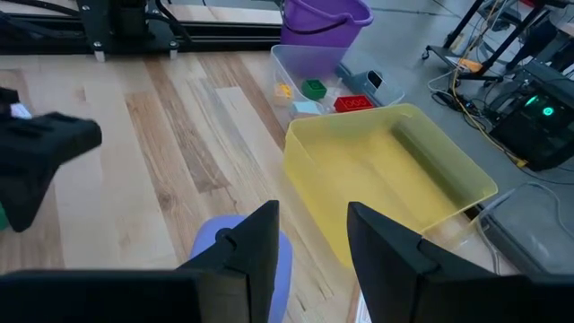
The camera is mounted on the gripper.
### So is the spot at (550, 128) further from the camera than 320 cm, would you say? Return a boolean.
False

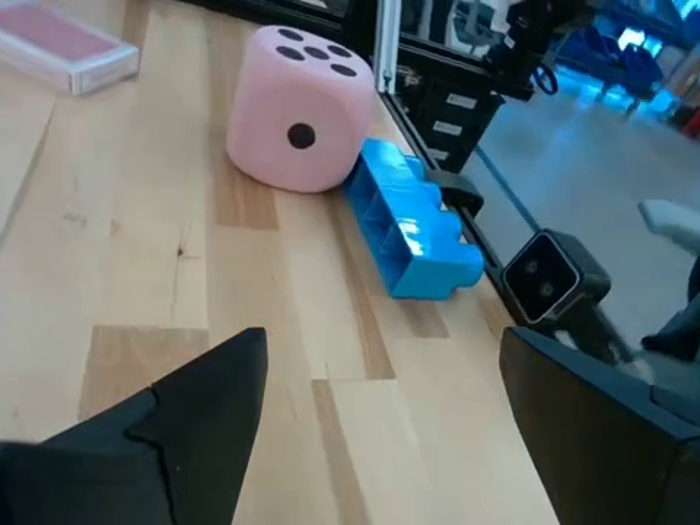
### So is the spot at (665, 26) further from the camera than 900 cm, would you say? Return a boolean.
False

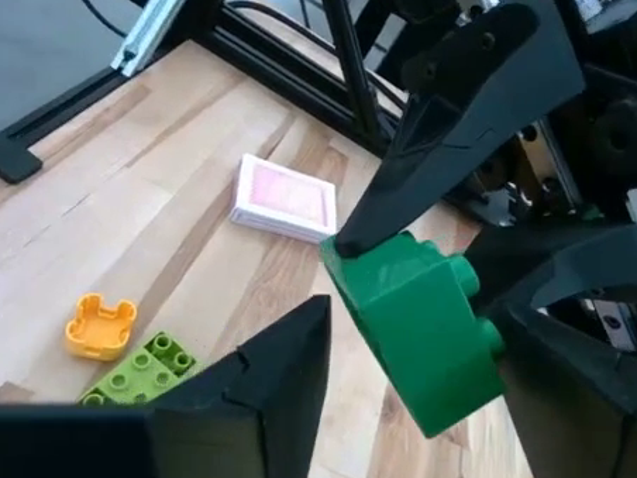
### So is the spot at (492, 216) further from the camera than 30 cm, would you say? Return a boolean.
True

